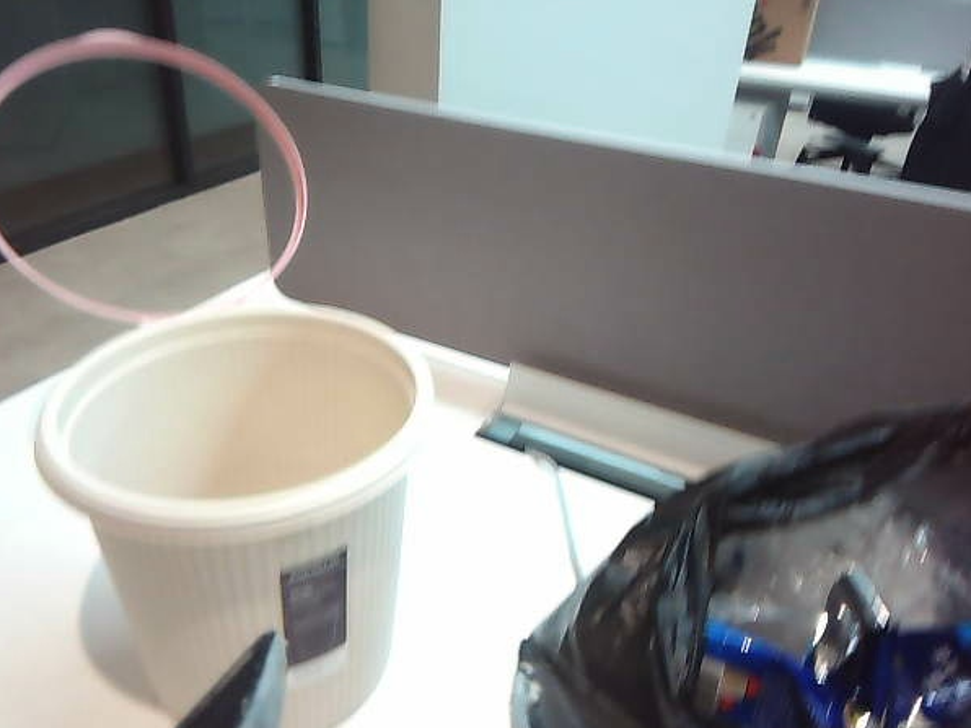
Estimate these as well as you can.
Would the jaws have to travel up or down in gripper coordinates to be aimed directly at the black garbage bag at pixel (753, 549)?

down

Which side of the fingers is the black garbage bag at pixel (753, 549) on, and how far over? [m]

right: 0.174

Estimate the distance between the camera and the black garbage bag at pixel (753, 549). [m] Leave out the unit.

0.439

